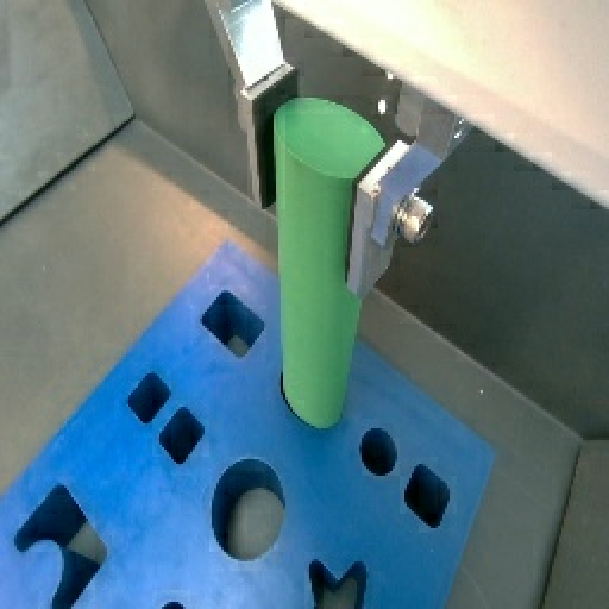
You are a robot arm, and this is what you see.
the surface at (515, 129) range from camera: 7.0 cm
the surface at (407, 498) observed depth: 25.3 cm
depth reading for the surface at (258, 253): 36.9 cm
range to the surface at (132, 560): 20.5 cm
